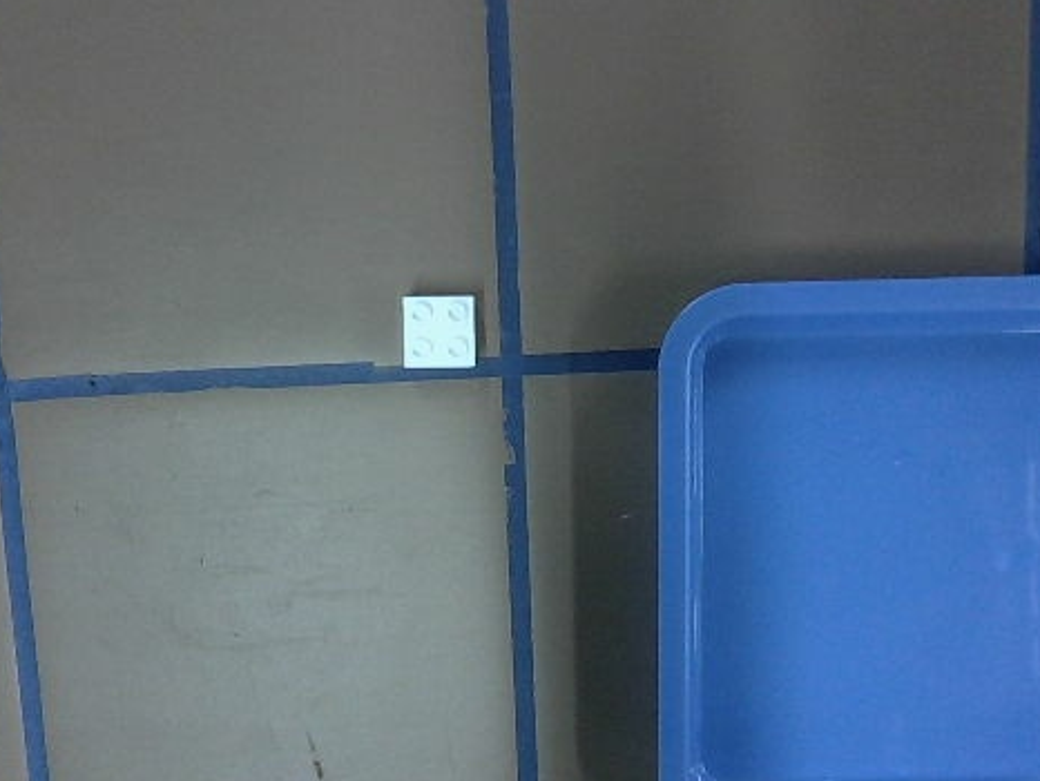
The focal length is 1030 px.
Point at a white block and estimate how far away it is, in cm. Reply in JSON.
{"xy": [438, 324], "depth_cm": 46.5}
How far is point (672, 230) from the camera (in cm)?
47.2
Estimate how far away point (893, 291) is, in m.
0.444
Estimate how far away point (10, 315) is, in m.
0.479
